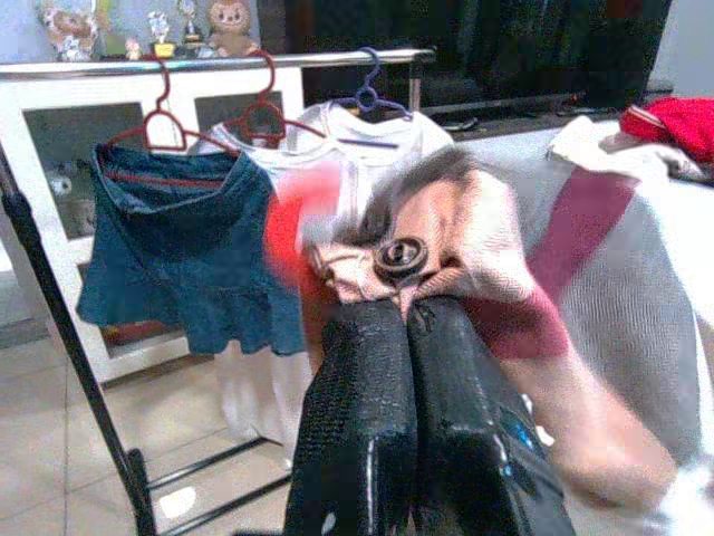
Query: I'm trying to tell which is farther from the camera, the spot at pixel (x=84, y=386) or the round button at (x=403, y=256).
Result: The spot at pixel (x=84, y=386)
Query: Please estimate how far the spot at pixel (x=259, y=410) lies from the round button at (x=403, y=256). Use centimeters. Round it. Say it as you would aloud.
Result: One hundred four centimetres
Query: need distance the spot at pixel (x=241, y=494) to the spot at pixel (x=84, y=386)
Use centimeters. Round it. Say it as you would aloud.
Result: Forty-three centimetres
